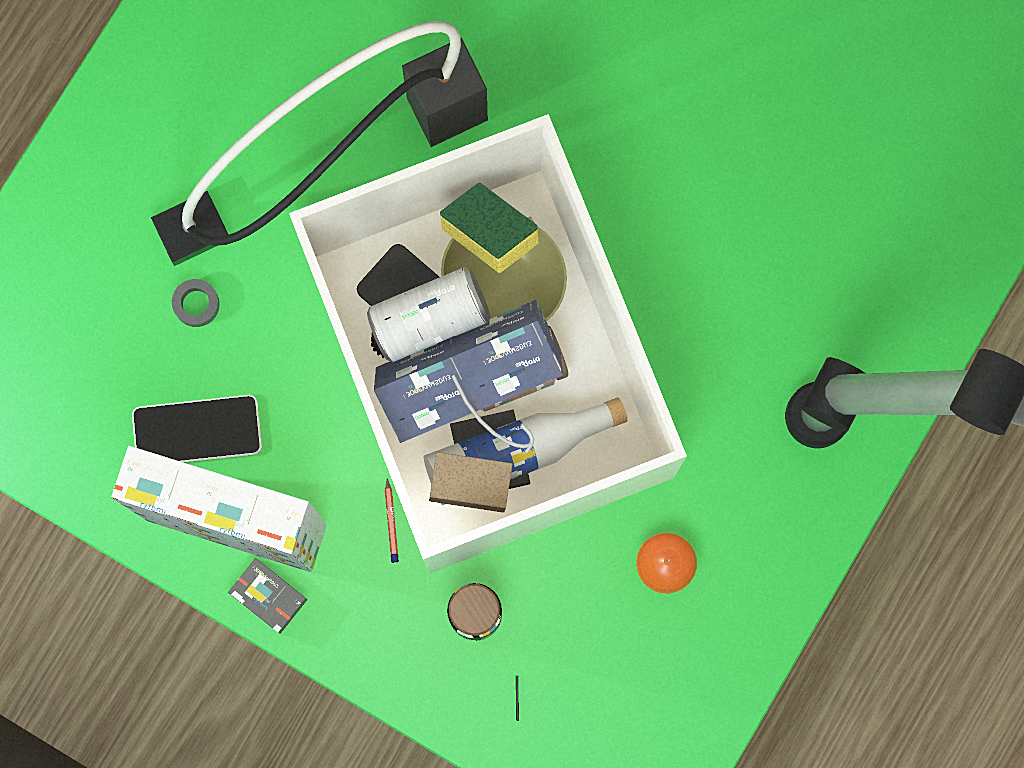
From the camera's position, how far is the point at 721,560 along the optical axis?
114.56 inches

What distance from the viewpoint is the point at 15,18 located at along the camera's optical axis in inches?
142.95

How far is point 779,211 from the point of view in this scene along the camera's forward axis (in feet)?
9.74

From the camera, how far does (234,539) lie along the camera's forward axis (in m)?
2.70

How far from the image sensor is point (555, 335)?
294.4cm

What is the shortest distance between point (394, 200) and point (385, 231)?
133 millimetres

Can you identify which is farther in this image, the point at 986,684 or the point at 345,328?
the point at 986,684

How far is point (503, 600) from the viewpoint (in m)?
2.90

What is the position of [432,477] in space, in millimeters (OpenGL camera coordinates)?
(-87, -102, -2783)

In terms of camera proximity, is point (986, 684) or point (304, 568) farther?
point (986, 684)

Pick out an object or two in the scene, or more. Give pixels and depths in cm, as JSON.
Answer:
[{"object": "sponge", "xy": [489, 227], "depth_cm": 281.2}, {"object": "phone", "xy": [199, 428], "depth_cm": 292.2}]

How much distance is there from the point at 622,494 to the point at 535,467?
0.337 feet

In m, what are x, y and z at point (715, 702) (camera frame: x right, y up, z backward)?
(0.230, -0.361, -2.887)

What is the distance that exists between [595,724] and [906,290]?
2.023 feet

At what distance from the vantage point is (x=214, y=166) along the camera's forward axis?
2.81 m

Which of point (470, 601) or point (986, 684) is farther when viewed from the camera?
point (986, 684)

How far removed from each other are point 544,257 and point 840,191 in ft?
1.21

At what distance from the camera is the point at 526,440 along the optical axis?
2.85 m
